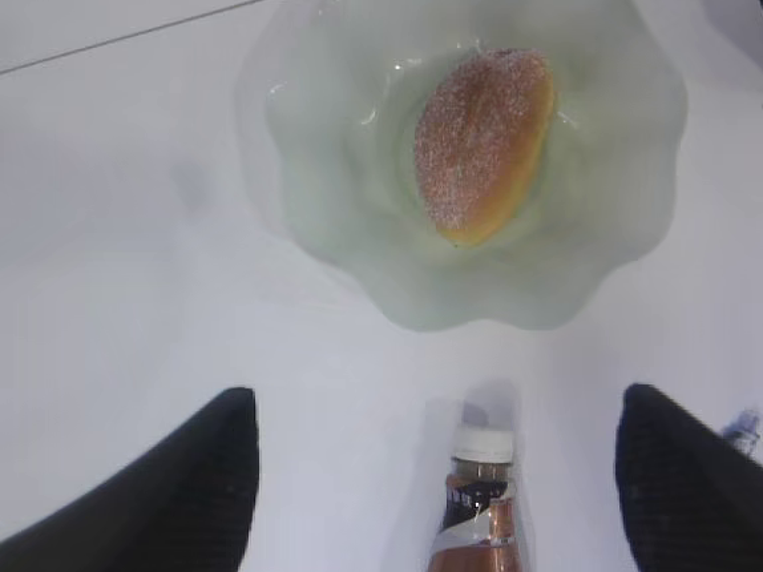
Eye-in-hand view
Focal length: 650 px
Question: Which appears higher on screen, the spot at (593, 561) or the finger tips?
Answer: the finger tips

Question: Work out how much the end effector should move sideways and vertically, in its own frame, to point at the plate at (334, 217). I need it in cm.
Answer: left 5.4, then down 3.3

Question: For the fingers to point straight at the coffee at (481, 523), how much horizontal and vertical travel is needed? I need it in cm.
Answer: right 2.5, then down 17.0

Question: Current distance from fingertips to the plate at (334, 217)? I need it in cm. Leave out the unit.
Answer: 24.8

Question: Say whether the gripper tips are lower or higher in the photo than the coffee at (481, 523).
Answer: higher

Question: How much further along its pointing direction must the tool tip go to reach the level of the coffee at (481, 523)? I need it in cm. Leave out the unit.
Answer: 16.1

